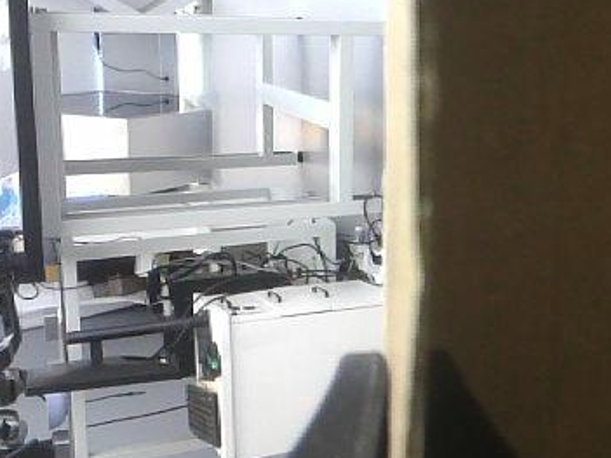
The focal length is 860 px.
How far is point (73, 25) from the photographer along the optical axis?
2245mm

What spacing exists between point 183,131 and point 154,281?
1.905m

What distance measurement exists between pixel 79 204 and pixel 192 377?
0.623 m

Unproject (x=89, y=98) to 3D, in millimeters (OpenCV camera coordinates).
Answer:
(-1247, -766, 5148)

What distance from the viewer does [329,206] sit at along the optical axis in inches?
108.25

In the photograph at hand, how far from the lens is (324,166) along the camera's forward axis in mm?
3145

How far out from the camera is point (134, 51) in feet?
17.094

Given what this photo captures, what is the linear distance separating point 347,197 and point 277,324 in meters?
0.517

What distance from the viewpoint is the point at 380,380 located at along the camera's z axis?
4.19 inches

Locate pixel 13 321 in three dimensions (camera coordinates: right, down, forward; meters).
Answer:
(-0.837, 0.263, 2.618)

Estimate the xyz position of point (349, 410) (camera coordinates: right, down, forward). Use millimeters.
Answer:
(5, 20, 99)

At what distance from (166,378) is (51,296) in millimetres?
439

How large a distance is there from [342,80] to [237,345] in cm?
82.9

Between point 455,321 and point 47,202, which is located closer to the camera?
point 455,321

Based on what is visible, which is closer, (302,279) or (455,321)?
(455,321)

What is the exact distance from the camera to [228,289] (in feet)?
9.194

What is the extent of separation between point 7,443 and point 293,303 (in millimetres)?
908

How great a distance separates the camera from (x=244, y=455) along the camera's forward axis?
239.2 cm

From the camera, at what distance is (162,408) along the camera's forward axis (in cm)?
300.6

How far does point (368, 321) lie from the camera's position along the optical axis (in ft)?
8.231

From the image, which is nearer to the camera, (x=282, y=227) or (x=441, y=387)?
(x=441, y=387)
